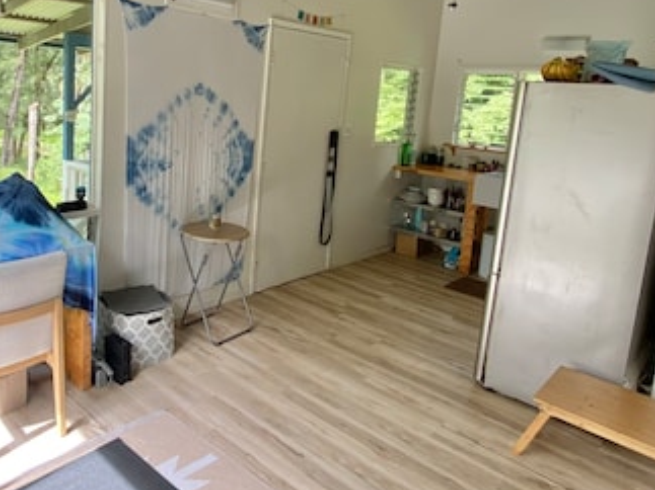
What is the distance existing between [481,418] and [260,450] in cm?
122

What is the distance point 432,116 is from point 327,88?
6.02ft

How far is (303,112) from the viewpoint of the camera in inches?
159

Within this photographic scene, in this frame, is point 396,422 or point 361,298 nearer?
point 396,422

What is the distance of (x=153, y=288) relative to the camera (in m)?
3.13

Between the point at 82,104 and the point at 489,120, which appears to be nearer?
the point at 82,104

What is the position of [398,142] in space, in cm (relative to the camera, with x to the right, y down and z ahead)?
(67, -109, 536)

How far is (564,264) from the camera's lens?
296 cm

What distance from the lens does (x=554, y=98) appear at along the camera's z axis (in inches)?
109

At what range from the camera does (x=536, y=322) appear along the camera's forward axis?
122 inches

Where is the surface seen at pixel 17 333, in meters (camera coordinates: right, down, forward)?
(-1.31, 0.37, 2.01)

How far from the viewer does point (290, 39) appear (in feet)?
12.2

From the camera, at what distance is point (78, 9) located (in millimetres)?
2490

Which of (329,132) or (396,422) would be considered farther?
(329,132)

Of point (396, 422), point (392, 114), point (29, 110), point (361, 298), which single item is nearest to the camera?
point (29, 110)

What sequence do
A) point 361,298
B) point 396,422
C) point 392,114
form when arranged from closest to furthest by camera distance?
point 396,422 → point 361,298 → point 392,114

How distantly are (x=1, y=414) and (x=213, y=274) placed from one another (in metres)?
1.66

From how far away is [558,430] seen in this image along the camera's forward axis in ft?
10.1

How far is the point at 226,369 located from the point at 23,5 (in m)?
2.32

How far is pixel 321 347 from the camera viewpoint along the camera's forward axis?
3478mm

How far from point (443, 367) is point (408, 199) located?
93.7 inches

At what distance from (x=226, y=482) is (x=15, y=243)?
1377 millimetres

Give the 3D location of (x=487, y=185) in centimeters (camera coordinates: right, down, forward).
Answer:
(131, -56, 472)
